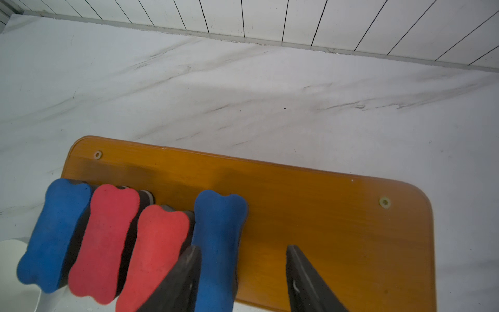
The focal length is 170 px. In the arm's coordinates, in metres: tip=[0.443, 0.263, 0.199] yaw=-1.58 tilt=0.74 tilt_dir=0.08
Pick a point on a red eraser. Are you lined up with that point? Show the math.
Red eraser: at (115, 204)
Where the gripper would land if lowered straight down: (247, 242)
Gap right in the picture: about -0.096 m
Gap up in the picture: about 0.024 m
Picture right, in the arm's axes = (cos(yaw), sin(yaw)) = (cos(-1.58), sin(-1.58)) = (-0.009, -1.000)
Picture up, in the arm's axes = (-sin(yaw), cos(yaw)) = (1.000, -0.009)
Move = gap right * picture right + gap up * picture up = -0.096 * (-0.009, -1.000) + 0.024 * (1.000, -0.009) = (0.025, 0.096) m
New position = tip + move = (0.443, 0.263) + (0.025, 0.096) = (0.468, 0.359) m
Distance to move = sqrt(0.025^2 + 0.096^2) = 0.099 m
Lined up (within 0.02 m)? 0.099 >= 0.02, so no
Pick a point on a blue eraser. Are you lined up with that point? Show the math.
Blue eraser: at (47, 260)
Where the gripper would land if lowered straight down: (247, 242)
Gap right in the picture: about -0.140 m
Gap up in the picture: about -0.012 m
Picture right, in the arm's axes = (cos(yaw), sin(yaw)) = (cos(-1.58), sin(-1.58)) = (-0.009, -1.000)
Picture up, in the arm's axes = (-sin(yaw), cos(yaw)) = (1.000, -0.009)
Move = gap right * picture right + gap up * picture up = -0.140 * (-0.009, -1.000) + (-0.012) * (1.000, -0.009) = (-0.011, 0.140) m
New position = tip + move = (0.443, 0.263) + (-0.011, 0.140) = (0.432, 0.403) m
Distance to move = sqrt((-0.011)^2 + 0.140^2) = 0.140 m
Lined up (within 0.02 m)? 0.140 >= 0.02, so no
